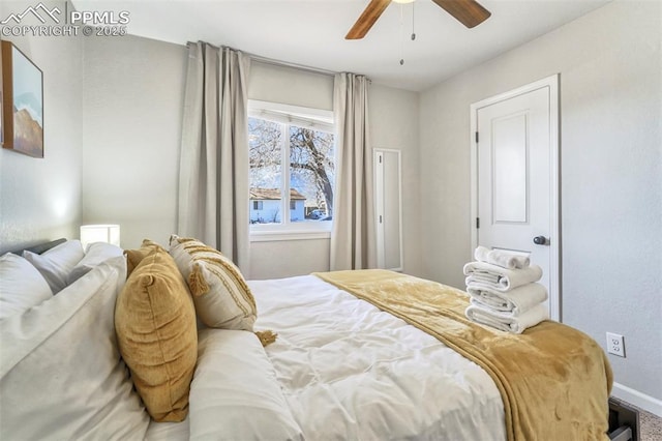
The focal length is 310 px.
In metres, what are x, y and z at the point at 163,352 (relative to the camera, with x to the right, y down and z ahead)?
(-0.40, 0.32, 0.74)

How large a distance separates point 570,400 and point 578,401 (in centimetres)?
5

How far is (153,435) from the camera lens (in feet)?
2.28

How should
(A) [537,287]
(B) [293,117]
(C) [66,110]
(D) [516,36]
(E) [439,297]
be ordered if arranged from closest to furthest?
(A) [537,287] < (E) [439,297] < (C) [66,110] < (D) [516,36] < (B) [293,117]

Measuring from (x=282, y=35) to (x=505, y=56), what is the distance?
1.99 m

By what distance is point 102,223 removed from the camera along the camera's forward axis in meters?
2.50

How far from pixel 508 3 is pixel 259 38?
74.3 inches

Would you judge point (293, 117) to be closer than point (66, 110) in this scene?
No

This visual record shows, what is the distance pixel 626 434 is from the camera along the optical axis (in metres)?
1.17

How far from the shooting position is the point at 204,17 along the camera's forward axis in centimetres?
231

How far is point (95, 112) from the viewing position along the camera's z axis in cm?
245

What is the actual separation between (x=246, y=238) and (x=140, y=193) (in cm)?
95

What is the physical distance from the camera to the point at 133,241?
2596 millimetres

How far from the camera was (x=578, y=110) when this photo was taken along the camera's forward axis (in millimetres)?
2271

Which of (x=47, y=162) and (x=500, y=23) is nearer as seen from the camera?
(x=47, y=162)

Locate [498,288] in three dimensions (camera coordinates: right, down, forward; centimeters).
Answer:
(68, 28, 126)

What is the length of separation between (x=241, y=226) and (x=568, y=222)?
264 cm

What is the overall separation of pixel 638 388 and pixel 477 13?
2511mm

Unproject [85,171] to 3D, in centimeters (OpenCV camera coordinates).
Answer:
(-194, -39, 244)

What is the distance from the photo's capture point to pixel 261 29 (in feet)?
8.06

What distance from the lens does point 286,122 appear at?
3.16m

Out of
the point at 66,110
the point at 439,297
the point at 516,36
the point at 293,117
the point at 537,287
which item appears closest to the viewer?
the point at 537,287

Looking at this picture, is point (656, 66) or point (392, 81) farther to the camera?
point (392, 81)
